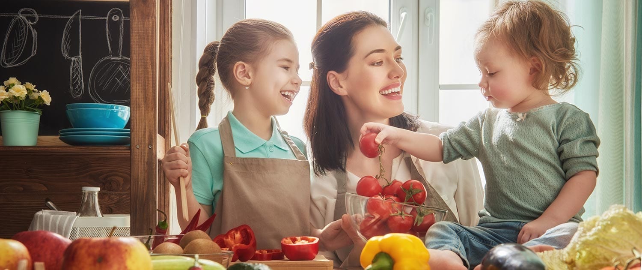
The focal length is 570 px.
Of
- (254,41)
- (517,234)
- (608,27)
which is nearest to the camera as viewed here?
(517,234)

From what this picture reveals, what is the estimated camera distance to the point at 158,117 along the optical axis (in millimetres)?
2062

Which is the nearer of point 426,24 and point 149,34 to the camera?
point 149,34

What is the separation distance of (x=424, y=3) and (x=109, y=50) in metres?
1.30

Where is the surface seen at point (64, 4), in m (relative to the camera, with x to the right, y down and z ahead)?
(-0.93, -0.47, 2.07)

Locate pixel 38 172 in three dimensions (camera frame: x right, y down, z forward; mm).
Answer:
(-1055, 141, 2131)

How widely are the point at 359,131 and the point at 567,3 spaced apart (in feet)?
3.54

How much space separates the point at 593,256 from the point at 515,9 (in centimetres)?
91

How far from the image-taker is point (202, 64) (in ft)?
6.20

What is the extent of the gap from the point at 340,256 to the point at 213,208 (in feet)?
1.36

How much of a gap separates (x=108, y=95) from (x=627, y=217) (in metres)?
1.78

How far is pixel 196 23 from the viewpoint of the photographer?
7.48 feet

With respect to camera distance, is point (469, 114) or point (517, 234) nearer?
point (517, 234)

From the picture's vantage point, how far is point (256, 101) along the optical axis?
179 centimetres

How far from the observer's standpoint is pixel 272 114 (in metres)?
1.80

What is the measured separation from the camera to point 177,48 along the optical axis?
224 cm

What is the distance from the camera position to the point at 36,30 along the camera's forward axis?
2068mm

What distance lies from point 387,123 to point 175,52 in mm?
916

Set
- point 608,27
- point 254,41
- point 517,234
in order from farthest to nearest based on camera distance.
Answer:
point 608,27 > point 254,41 > point 517,234

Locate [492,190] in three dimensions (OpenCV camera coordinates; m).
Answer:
(0.46, 0.15, 1.53)

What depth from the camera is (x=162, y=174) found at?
80.5 inches

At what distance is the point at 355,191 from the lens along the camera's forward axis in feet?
5.81

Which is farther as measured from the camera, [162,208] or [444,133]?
[162,208]
